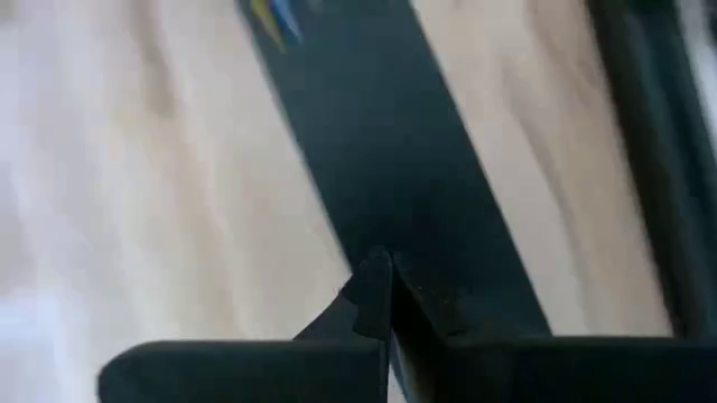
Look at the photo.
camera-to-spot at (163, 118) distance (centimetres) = 17.8
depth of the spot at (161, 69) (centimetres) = 17.8
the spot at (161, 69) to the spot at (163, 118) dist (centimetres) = 2.4
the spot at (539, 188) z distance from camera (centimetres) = 16.2
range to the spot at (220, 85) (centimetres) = 17.4
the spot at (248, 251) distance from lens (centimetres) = 17.4
